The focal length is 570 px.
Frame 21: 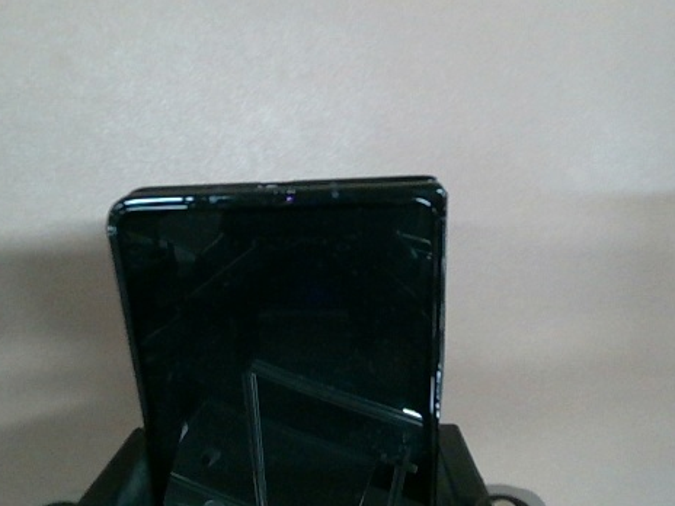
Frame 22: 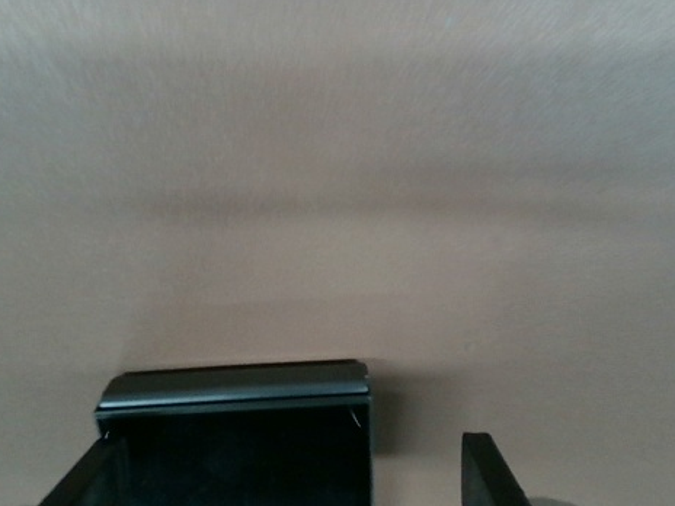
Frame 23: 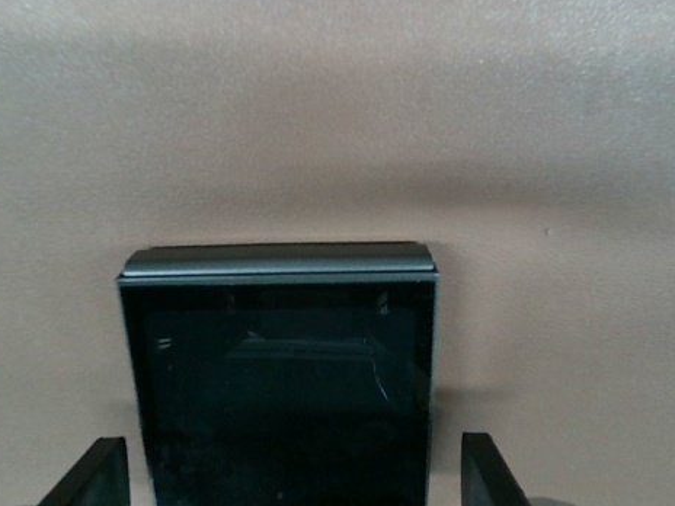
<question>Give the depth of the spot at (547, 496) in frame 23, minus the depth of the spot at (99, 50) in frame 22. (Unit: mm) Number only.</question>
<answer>34</answer>
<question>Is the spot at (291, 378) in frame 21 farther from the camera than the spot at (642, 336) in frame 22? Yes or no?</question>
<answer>No.</answer>
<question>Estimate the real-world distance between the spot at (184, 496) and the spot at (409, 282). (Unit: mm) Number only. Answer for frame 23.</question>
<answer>79</answer>
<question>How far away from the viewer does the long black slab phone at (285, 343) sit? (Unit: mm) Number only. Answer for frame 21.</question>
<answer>126</answer>
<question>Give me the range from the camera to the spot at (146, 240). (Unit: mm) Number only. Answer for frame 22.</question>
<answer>145</answer>
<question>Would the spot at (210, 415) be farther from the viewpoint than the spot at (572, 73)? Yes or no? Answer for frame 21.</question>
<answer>No.</answer>
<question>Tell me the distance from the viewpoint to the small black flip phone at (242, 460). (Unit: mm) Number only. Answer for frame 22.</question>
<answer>150</answer>
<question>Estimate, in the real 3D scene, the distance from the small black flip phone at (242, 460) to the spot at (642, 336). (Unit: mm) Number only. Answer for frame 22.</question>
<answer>117</answer>
